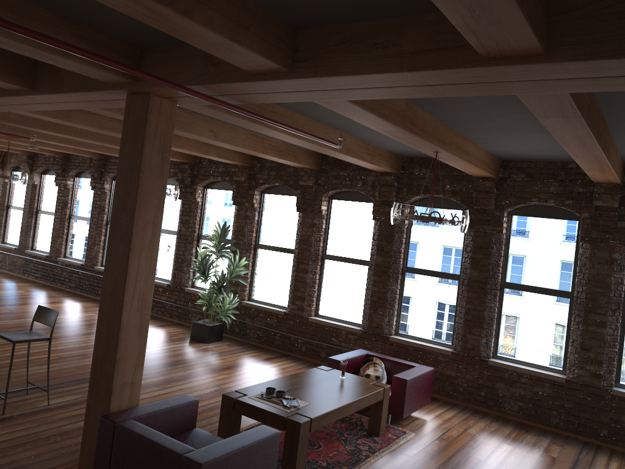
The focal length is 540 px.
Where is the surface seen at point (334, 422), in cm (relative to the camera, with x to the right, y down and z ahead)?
(24, 241, 610)

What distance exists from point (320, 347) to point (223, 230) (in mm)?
2530

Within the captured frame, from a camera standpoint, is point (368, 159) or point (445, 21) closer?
point (445, 21)

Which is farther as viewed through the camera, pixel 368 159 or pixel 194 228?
pixel 194 228

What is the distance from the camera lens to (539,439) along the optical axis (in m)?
6.40

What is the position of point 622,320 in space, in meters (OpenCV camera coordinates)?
(3.78, 1.36, 6.61)

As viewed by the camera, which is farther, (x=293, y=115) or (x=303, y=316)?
(x=303, y=316)

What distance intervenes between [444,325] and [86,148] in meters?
7.25

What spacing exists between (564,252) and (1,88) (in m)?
6.81

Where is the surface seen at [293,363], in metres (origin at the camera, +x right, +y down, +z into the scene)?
(-0.29, 2.43, 8.56)

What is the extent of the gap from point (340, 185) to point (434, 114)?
371cm

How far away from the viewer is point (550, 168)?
23.0ft

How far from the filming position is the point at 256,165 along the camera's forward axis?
9.77 m

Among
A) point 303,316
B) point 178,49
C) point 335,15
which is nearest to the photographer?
point 335,15

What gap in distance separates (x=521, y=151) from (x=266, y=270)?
494cm

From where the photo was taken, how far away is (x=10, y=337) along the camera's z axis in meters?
5.45

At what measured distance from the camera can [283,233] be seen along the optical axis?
9.59 metres

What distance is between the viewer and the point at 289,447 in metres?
4.56

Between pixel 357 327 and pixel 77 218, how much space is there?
26.0 feet

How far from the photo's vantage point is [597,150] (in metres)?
4.60

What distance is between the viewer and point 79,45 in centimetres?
373

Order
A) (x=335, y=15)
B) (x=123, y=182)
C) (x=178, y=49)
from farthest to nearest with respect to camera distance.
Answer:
(x=123, y=182) > (x=178, y=49) > (x=335, y=15)

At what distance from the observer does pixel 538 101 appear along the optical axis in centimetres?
331
